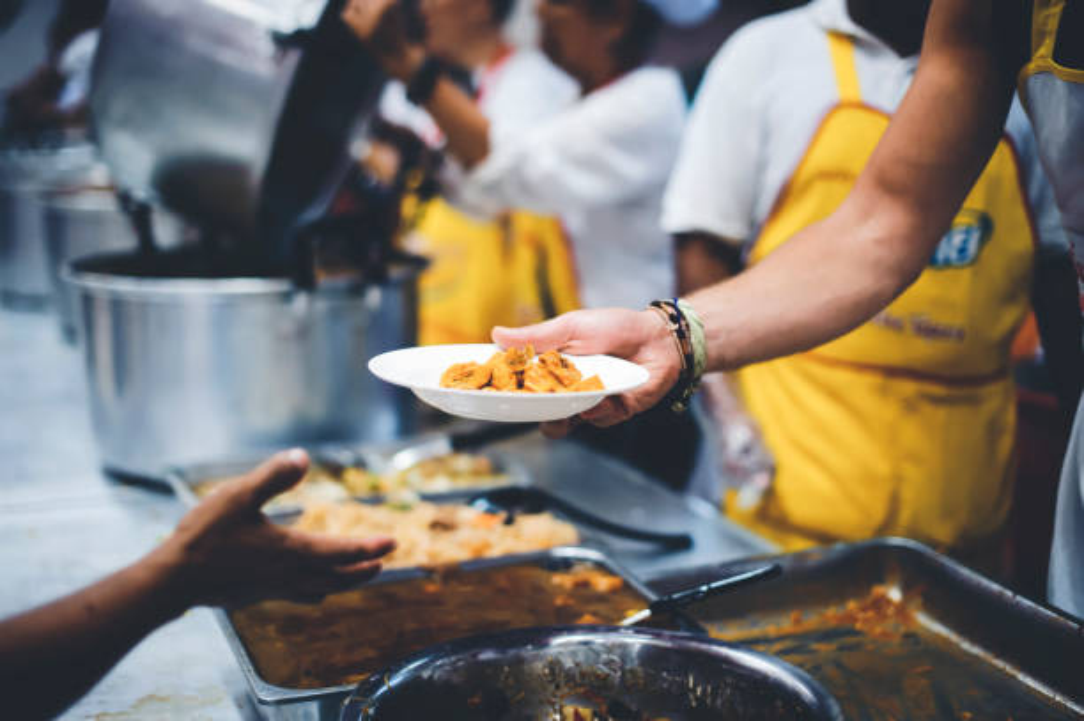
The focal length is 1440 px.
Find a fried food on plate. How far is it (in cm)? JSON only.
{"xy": [521, 374], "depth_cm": 112.2}
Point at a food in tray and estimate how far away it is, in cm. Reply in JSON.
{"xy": [418, 617], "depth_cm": 132.7}
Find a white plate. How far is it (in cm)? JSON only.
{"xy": [489, 401], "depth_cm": 106.8}
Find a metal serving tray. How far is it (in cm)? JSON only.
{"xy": [332, 457], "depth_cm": 177.7}
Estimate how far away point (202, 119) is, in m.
1.61
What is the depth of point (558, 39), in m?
2.35
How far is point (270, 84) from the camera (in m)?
1.57
